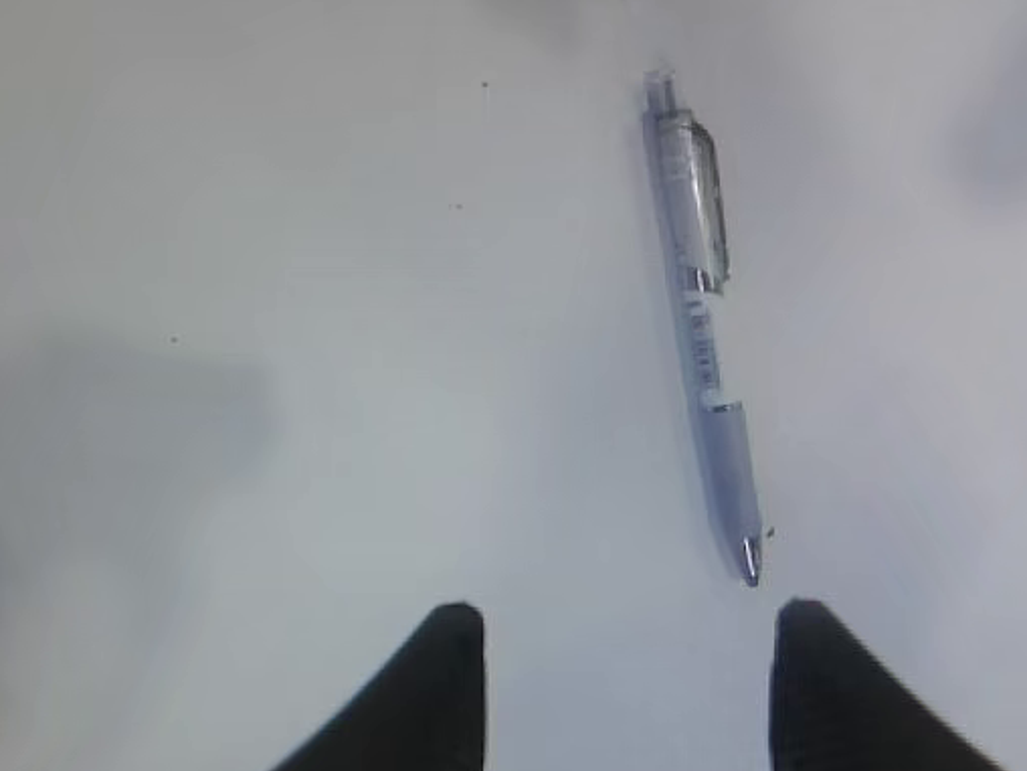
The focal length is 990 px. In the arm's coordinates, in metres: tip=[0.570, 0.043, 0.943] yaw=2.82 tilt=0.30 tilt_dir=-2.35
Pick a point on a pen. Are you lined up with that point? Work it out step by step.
Pen: at (684, 146)
Where the gripper would land: (543, 462)
Gap right in the image ~ 0.039 m
Gap up in the image ~ 0.090 m
Image right, in the arm's axes = (cos(yaw), sin(yaw)) = (cos(2.82), sin(2.82)) = (-0.949, 0.316)
Image up, in the arm's axes = (-sin(yaw), cos(yaw)) = (-0.316, -0.949)
Move = gap right * image right + gap up * image up = 0.039 * (-0.949, 0.316) + 0.090 * (-0.316, -0.949) = (-0.065, -0.073) m
New position = tip + move = (0.570, 0.043) + (-0.065, -0.073) = (0.505, -0.030) m
Distance to move = sqrt((-0.065)**2 + (-0.073)**2) = 0.098 m
Lined up (within 0.02 m)? 0.098 >= 0.02, so no
